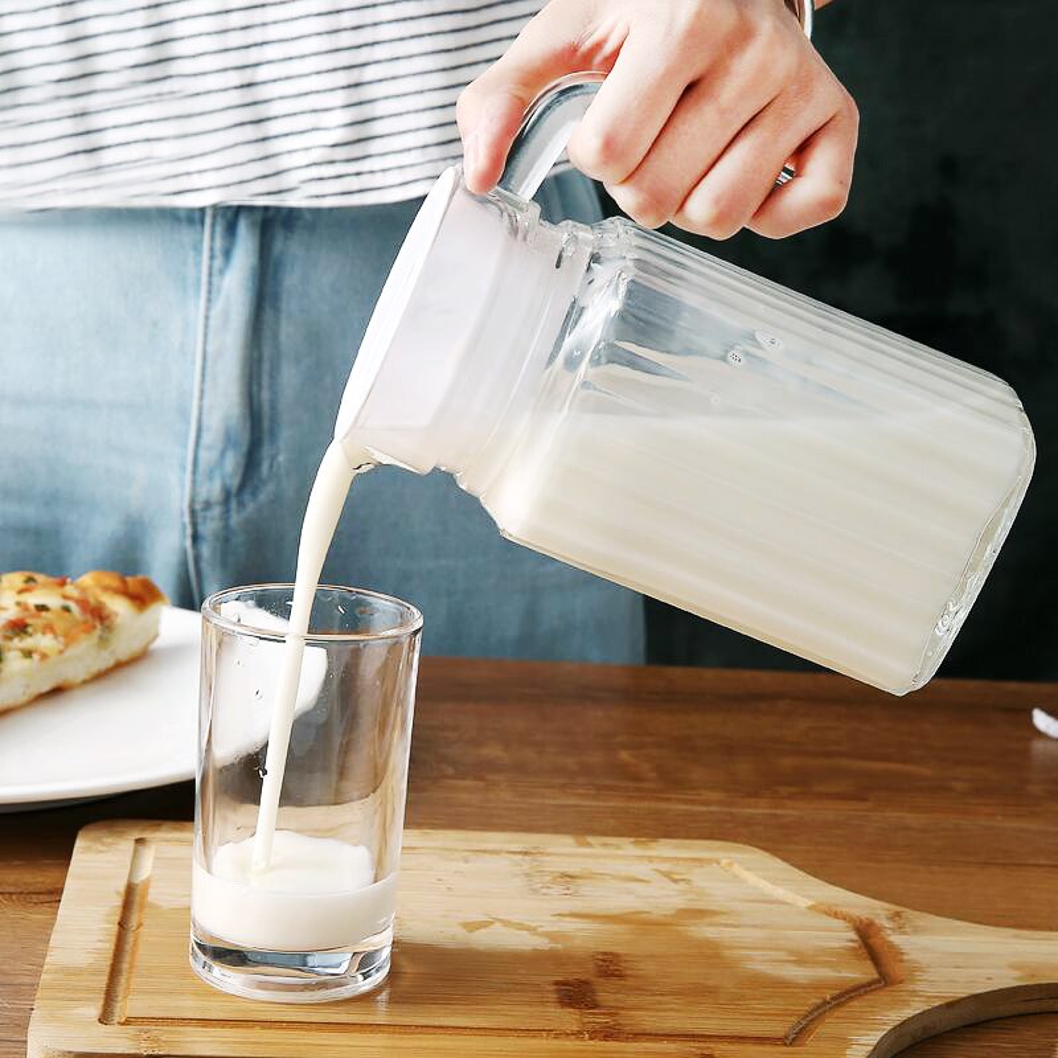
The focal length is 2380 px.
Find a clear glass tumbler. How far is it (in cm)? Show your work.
Location: (318, 803)
Opposite edges: (286, 1001), (322, 589)
Apparent span = √((322 − 286)² + (1001 − 589)²) = 414 px
Physical span ≈ 13.0 cm
Distance from the camera = focal length × physical span ÷ apparent span = 2380 × 13.0 ÷ 414 = 74.7 cm
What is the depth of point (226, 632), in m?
0.74
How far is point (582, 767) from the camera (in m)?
0.96
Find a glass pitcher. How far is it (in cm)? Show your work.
Location: (691, 422)
Opposite edges: (389, 279), (987, 565)
Apparent span = √((987 − 389)² + (565 − 279)²) = 663 px
Physical span ≈ 20.6 cm
Distance from the camera = focal length × physical span ÷ apparent span = 2380 × 20.6 ÷ 663 = 73.9 cm
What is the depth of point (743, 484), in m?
0.73
